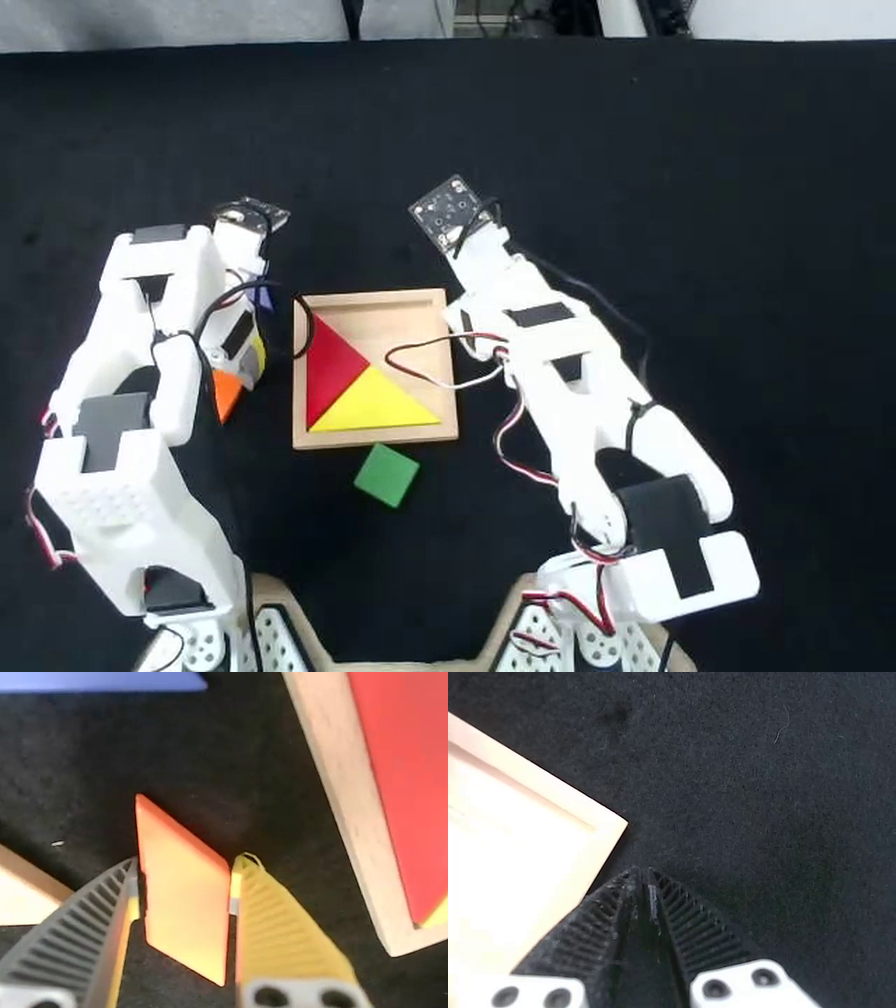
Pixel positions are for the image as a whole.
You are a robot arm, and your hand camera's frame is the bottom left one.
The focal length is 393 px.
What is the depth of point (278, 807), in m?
0.11
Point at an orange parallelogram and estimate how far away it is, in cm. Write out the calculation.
Location: (183, 913)
Edges: (145, 893), (230, 886)
Size in pixels = √((230 - 145)² + (893 - 886)²) = 85 px
True size ≈ 2.4 cm
Depth = focal length × true size / size in pixels = 393 × 2.4 / 85 = 11.1 cm
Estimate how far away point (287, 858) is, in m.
0.12
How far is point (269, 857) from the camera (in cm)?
11.5
